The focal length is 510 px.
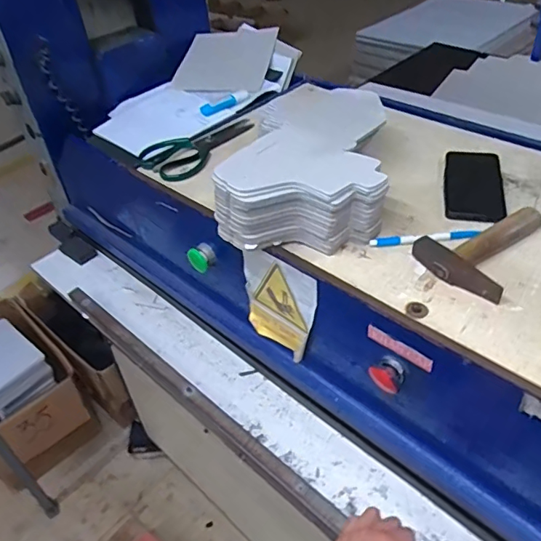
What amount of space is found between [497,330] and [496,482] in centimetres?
18.1

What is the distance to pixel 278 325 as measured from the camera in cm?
72.0

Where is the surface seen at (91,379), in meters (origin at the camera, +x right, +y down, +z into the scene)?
(-0.622, 0.380, 1.783)

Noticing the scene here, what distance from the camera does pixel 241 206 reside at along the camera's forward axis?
0.591m

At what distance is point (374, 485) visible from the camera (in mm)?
678

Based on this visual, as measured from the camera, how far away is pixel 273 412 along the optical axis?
2.513 feet

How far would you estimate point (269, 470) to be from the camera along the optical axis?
0.678 m

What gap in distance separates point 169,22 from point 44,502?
1.455 metres

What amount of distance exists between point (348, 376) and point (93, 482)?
4.490ft

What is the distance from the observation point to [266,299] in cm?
70.8

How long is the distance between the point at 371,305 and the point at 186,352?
0.410 m

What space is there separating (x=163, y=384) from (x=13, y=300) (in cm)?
133.6

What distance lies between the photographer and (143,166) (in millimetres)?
807

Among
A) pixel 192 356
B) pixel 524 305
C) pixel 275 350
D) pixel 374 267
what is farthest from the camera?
pixel 192 356

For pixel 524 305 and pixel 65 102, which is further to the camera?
pixel 65 102

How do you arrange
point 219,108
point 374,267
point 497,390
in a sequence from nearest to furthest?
1. point 497,390
2. point 374,267
3. point 219,108

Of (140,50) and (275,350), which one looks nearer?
(275,350)

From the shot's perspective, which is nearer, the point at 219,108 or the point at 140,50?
the point at 219,108

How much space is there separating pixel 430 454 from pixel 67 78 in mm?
889

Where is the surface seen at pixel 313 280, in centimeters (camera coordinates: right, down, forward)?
(5.1, 1.2, 60.3)

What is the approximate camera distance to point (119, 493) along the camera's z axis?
1.670 metres

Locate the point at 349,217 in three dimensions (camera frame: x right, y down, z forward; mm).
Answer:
(95, -63, 617)

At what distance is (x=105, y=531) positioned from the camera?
1.589 metres
